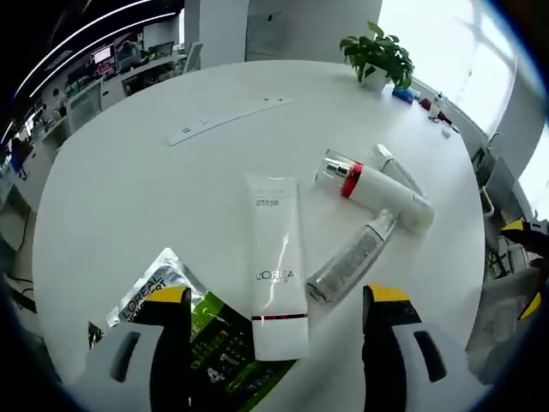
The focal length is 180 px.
Query: Check: point (370, 238) nearer than 23 cm to camera? (Y/N)
Result: Y
Query: point (359, 332) further from lens than point (293, 166)
(Y/N)
Result: N
Query: Point (123, 173) is how far from the camera (cm)?
Result: 21.1
